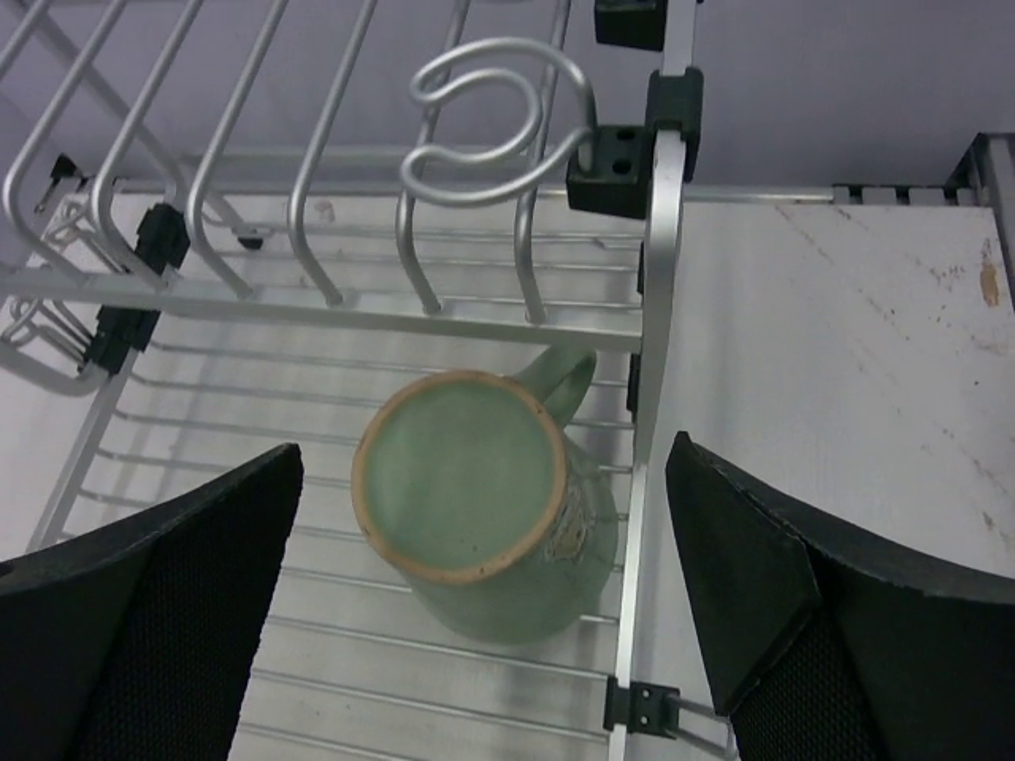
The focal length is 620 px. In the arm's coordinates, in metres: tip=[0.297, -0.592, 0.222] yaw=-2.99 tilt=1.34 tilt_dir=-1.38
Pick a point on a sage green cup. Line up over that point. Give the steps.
Sage green cup: pixel (487, 508)
Where the gripper would land: (516, 539)
Error right in the picture: about -0.010 m
Error up in the picture: about 0.011 m
Picture right, in the arm's axes = (cos(yaw), sin(yaw)) = (cos(-2.99), sin(-2.99)) = (-0.989, -0.151)
Picture up, in the arm's axes = (-sin(yaw), cos(yaw)) = (0.151, -0.989)
Move = error right * picture right + error up * picture up = -0.010 * (-0.989, -0.151) + 0.011 * (0.151, -0.989) = (0.012, -0.009) m
New position = tip + move = (0.297, -0.592) + (0.012, -0.009) = (0.309, -0.601) m
Distance to move = sqrt(0.012^2 + (-0.009)^2) = 0.015 m
Lined up to begin with (within 0.02 m)? 0.015 < 0.02, so yes
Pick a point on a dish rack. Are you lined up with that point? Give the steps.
Dish rack: pixel (314, 297)
Where the gripper would land: (516, 539)
Error right in the picture: about -0.049 m
Error up in the picture: about 0.057 m
Picture right, in the arm's axes = (cos(yaw), sin(yaw)) = (cos(-2.99), sin(-2.99)) = (-0.989, -0.151)
Picture up, in the arm's axes = (-sin(yaw), cos(yaw)) = (0.151, -0.989)
Move = error right * picture right + error up * picture up = -0.049 * (-0.989, -0.151) + 0.057 * (0.151, -0.989) = (0.057, -0.049) m
New position = tip + move = (0.297, -0.592) + (0.057, -0.049) = (0.354, -0.641) m
Distance to move = sqrt(0.057^2 + (-0.049)^2) = 0.075 m
Lined up (within 0.02 m)? 0.075 >= 0.02, so no
